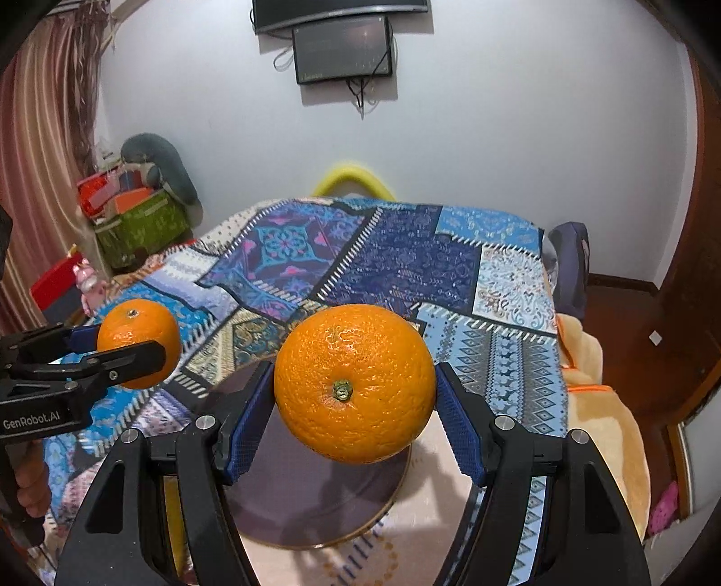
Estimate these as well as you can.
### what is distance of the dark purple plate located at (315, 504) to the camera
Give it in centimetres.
17.0 cm.

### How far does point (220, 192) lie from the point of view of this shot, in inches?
52.4 in.

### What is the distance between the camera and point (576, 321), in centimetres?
29.6 cm.

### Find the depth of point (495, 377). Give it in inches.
9.9 in.

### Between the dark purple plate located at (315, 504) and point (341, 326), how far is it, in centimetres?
16.3 cm.

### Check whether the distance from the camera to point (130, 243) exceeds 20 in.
Yes.

